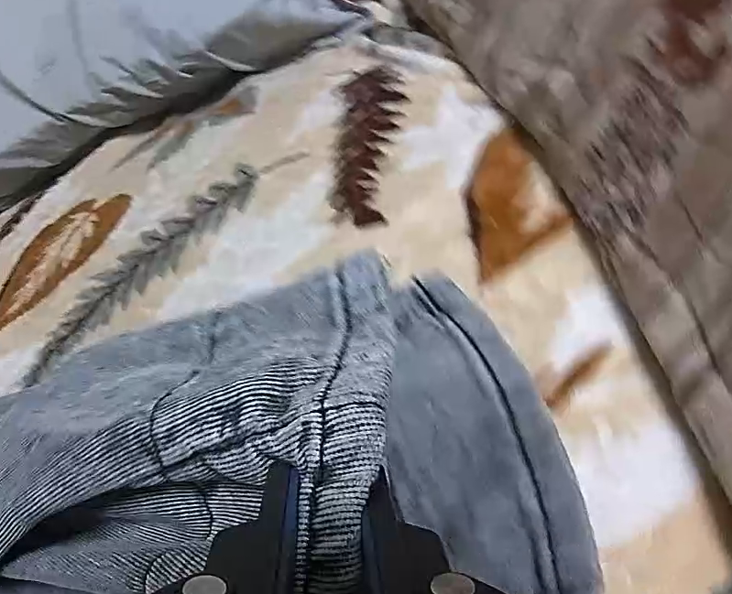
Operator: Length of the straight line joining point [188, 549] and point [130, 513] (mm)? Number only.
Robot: 18
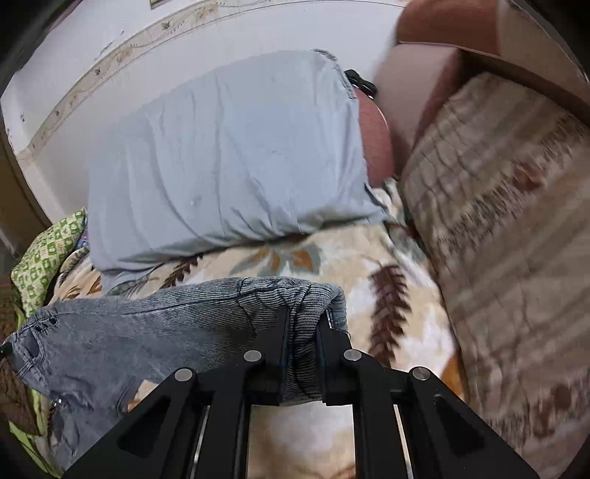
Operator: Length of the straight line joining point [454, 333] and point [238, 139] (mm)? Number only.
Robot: 426
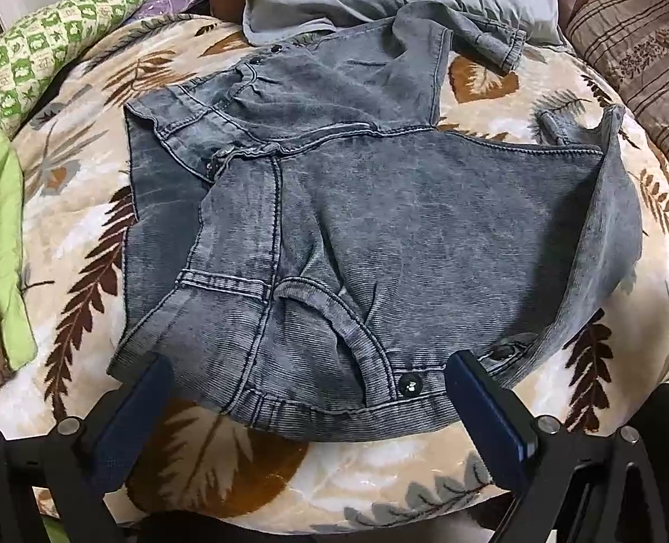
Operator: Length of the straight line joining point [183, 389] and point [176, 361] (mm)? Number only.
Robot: 16
